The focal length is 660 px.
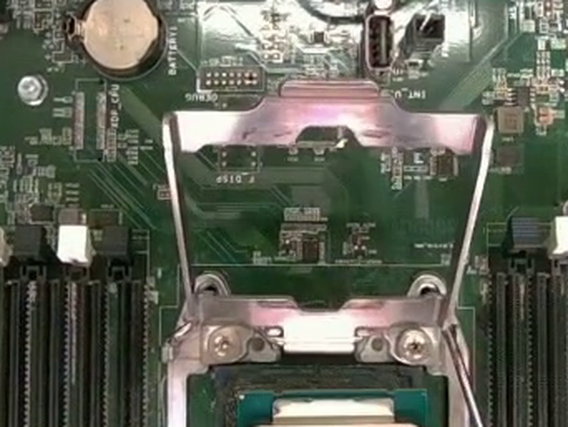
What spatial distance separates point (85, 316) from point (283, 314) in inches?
1.95

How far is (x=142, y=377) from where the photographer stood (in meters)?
0.166

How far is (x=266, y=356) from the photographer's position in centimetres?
16.2

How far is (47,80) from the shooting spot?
0.172 m

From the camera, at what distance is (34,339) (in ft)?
0.544

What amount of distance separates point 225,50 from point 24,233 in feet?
0.221

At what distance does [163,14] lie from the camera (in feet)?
0.565

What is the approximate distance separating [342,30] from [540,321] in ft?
0.293

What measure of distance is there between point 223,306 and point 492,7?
104 mm

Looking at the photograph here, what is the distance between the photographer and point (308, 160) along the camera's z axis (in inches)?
6.68

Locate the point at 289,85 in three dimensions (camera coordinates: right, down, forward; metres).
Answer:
(0.002, -0.032, 0.164)

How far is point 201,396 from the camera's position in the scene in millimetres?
165

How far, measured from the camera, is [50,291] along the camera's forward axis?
0.538 feet

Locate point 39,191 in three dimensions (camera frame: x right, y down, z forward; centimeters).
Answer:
(-6.3, -0.6, 17.1)
